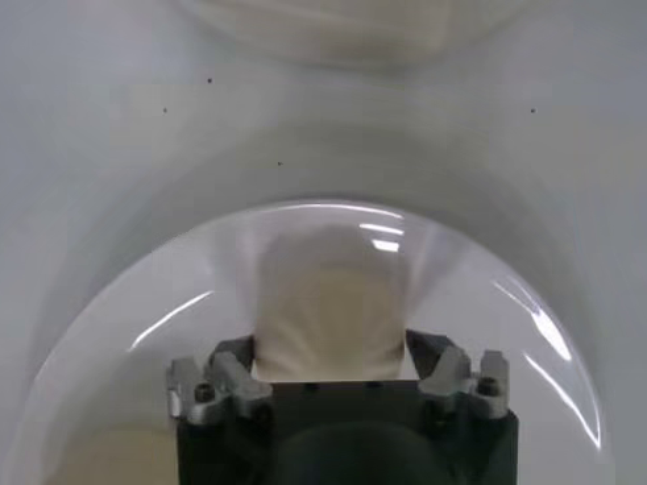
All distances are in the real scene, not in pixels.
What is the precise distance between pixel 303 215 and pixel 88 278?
0.13m

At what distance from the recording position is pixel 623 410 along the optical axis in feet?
0.87

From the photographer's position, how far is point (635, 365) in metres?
0.27

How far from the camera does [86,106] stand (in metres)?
0.24

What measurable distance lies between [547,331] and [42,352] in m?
0.28

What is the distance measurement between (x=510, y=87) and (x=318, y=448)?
234 millimetres

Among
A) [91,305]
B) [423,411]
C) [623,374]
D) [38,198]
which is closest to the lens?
[423,411]

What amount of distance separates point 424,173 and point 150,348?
0.18m

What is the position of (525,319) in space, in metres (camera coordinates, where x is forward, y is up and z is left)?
(0.237, -0.042, -0.111)

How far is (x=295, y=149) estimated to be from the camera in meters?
0.25

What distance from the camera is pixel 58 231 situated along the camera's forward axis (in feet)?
0.79

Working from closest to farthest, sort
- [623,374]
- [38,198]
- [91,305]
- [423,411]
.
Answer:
1. [423,411]
2. [91,305]
3. [38,198]
4. [623,374]

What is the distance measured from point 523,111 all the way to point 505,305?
0.387ft

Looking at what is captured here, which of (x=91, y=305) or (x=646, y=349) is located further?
(x=646, y=349)

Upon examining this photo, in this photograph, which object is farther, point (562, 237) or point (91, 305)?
point (562, 237)

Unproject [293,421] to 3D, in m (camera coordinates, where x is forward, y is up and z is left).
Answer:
(0.144, -0.060, 0.010)

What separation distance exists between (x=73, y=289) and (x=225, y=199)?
0.323ft

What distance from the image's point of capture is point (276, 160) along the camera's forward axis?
250 millimetres

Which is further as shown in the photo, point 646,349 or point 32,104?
point 646,349

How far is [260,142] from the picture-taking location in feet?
0.82

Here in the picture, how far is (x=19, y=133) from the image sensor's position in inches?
9.39

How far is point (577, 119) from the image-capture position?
26.4cm

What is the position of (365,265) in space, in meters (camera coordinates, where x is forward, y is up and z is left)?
(0.233, -0.012, -0.022)
